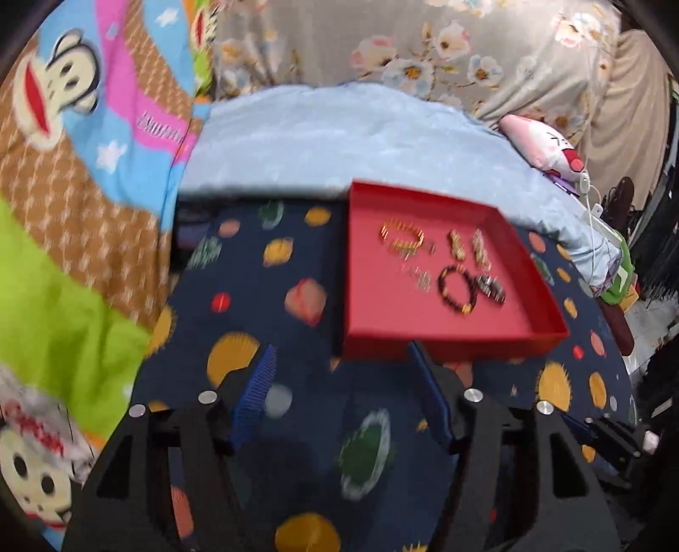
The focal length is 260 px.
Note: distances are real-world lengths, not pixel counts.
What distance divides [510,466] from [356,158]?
0.491 metres

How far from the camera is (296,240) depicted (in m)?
0.325

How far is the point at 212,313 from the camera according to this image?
0.238m

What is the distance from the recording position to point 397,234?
34.8 cm

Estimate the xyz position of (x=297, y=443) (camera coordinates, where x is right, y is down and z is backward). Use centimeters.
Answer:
(-3.2, 12.6, -16.7)

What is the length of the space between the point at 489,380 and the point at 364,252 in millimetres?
205

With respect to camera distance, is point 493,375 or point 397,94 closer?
point 493,375

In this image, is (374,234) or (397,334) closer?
(397,334)

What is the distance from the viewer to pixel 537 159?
701mm

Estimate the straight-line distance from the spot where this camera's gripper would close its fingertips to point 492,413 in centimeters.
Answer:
8.4

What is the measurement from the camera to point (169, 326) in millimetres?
219

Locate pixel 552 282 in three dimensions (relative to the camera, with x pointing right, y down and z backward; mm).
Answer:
(352, 10, -326)

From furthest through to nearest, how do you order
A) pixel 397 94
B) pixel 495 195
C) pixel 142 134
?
1. pixel 397 94
2. pixel 495 195
3. pixel 142 134

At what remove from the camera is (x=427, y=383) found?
8.7 centimetres

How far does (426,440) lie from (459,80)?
122.8cm

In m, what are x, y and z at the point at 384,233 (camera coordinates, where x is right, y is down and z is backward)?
(0.061, -0.058, -0.342)

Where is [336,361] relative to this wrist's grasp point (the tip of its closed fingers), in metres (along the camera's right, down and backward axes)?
(-0.002, 0.039, -0.089)

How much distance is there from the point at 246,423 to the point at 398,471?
0.496 feet

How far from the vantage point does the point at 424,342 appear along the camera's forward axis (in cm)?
19.0

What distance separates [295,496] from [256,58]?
1231 millimetres

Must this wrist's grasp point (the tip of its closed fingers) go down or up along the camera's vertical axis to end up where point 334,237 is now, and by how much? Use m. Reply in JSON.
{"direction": "up", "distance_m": 0.085}

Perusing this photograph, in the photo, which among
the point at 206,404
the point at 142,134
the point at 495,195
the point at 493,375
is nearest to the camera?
the point at 206,404

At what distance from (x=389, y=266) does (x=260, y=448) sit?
9.27 inches

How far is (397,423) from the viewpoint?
0.185 meters

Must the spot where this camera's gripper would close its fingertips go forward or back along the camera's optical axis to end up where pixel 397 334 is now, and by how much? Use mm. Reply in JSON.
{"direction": "forward", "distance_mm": 53}

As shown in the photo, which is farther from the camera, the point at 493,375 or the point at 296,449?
the point at 493,375

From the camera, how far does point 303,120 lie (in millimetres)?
570
